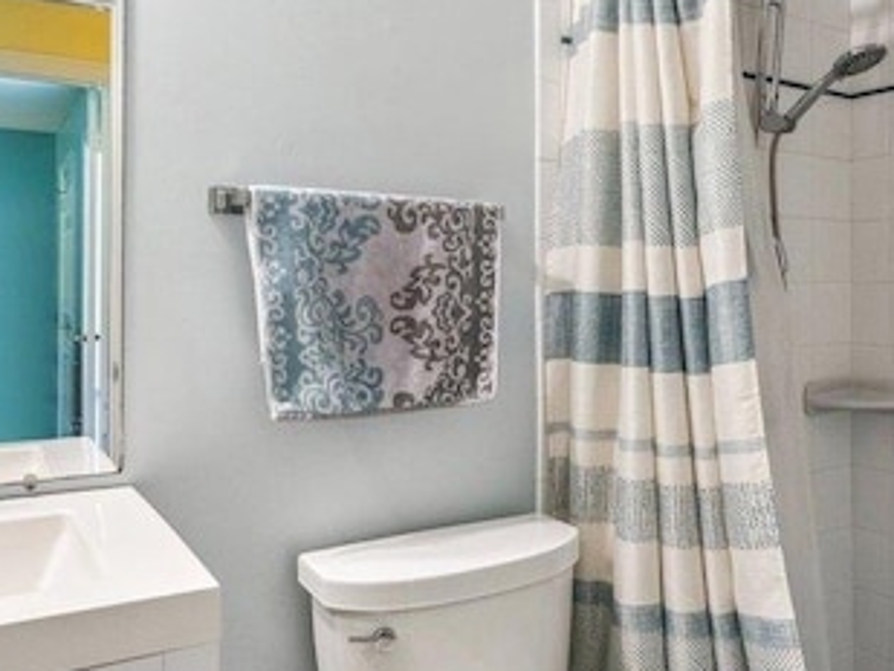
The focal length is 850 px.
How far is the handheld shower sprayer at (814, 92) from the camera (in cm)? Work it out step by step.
Opposite edges: (757, 94), (885, 58)
Real span ≈ 28.2 cm
Span in the image = sqrt((885 - 757)^2 + (94 - 58)^2) = 133 px
Distance from the camera = focal length * real span / span in the image = 850 * 28.2 / 133 = 180.2 cm
